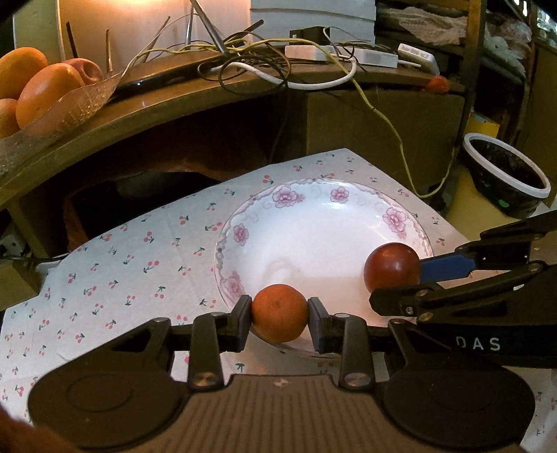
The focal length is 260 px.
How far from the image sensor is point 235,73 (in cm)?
27.3

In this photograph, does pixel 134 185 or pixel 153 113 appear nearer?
pixel 153 113

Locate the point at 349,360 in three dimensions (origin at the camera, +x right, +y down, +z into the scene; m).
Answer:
(0.020, 0.035, 0.069)

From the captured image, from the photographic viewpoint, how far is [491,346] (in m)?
0.06

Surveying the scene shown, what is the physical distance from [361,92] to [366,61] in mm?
173

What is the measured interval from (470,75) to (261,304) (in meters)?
0.70

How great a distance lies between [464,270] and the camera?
0.14 metres

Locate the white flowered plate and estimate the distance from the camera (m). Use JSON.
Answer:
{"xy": [313, 222], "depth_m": 0.256}

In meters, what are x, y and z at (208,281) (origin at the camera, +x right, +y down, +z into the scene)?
(-0.065, 0.037, 0.226)

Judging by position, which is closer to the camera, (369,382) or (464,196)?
(369,382)

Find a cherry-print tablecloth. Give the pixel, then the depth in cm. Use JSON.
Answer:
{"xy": [139, 265], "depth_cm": 24.0}

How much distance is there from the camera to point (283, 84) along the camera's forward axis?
0.829ft

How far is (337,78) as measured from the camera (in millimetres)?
298

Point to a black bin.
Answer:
[505,174]

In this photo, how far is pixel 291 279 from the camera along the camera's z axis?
8.50 inches

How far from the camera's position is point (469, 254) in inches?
5.29

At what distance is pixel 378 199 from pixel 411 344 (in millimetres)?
196

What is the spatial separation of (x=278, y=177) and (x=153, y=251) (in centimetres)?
17.4

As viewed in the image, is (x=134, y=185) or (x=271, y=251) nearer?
(x=271, y=251)

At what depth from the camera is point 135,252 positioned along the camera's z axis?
0.826 feet
